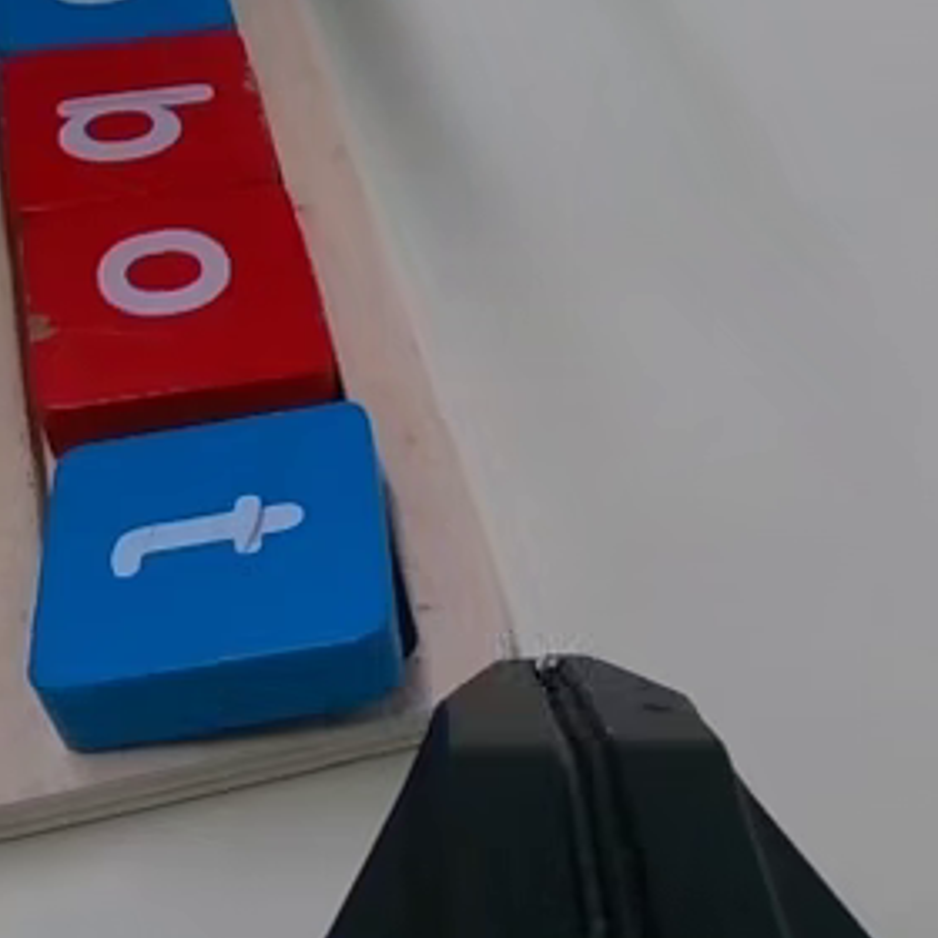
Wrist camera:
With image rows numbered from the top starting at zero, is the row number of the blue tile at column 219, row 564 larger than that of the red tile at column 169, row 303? Yes.
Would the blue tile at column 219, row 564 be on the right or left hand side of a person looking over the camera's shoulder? Left.
